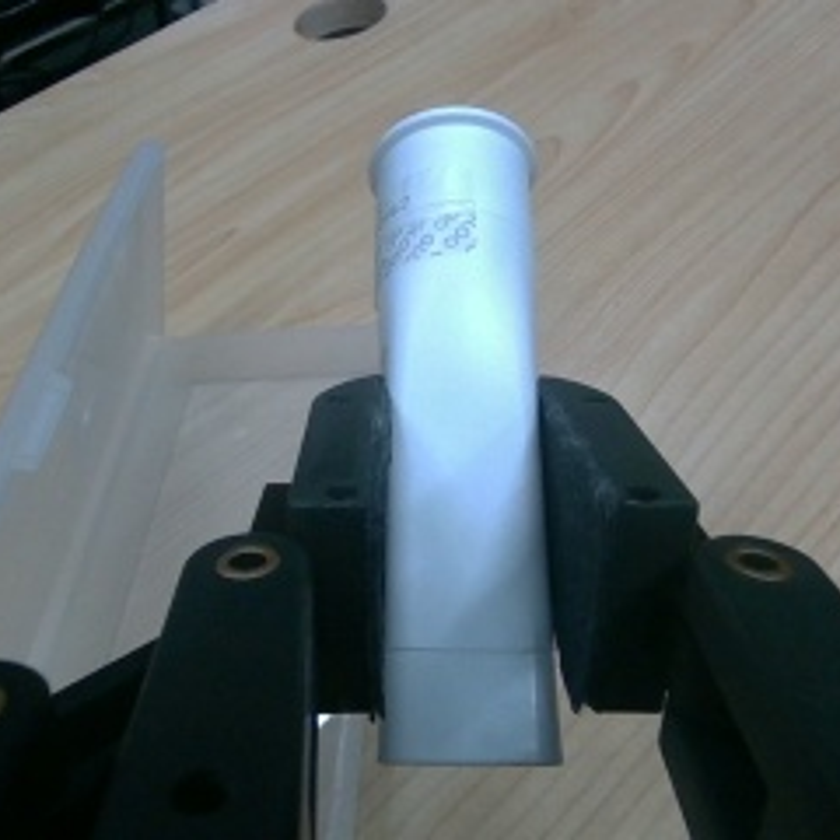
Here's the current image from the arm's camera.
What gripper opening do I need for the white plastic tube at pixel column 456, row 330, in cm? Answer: 1.8 cm.
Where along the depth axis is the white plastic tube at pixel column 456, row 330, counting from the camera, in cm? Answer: 9.6 cm.
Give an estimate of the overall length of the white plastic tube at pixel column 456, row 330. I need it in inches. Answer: 3.3 in.
